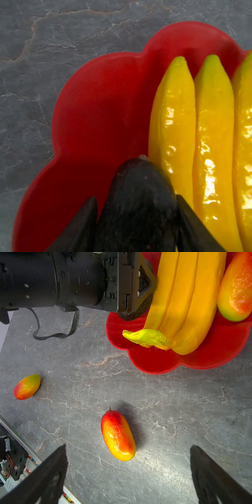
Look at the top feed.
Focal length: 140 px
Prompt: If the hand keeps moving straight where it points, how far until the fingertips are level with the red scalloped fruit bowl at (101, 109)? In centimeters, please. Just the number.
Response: 4

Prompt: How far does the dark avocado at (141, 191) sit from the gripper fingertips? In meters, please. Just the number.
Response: 0.03

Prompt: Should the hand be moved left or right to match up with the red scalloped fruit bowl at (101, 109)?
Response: left

